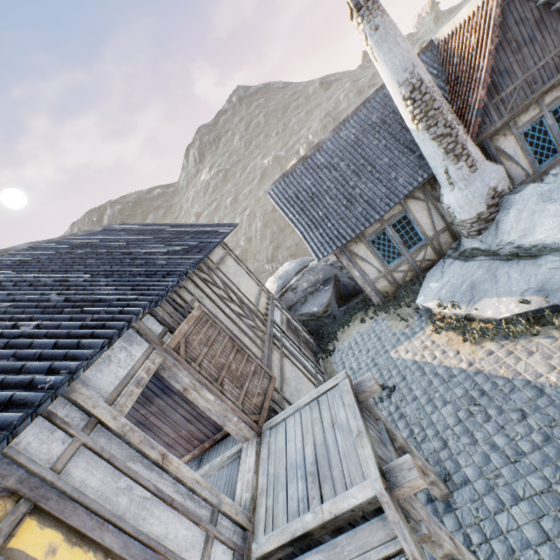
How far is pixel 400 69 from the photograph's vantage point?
23.9 ft

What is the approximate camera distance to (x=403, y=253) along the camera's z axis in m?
10.0

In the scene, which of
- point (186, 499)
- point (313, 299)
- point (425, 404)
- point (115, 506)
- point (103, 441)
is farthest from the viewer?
point (313, 299)

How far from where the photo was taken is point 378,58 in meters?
7.41

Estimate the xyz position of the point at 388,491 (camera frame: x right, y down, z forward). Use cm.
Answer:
(109, 212, 280)

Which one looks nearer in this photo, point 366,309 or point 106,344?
point 106,344

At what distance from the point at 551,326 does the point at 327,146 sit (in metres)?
8.58

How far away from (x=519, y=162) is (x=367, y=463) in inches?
391

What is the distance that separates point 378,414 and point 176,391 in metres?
3.61

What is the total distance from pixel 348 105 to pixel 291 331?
6541 cm

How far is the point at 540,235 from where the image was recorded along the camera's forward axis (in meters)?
6.89

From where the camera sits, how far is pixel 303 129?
228 ft

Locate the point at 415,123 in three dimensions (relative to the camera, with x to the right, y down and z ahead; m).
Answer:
(3.80, -4.39, 7.86)

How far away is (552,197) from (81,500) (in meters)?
10.1

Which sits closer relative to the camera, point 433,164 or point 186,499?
point 186,499

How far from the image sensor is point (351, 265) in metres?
10.2

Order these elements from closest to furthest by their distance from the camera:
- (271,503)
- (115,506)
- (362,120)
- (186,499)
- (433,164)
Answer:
(115,506)
(186,499)
(271,503)
(433,164)
(362,120)

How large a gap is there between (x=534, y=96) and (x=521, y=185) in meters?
2.35

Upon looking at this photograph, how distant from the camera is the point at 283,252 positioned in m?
39.4

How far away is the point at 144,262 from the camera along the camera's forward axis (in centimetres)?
559

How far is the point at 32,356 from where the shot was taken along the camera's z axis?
2578mm

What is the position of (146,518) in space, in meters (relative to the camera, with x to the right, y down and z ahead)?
(-1.29, 2.30, 2.70)

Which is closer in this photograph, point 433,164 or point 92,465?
point 92,465
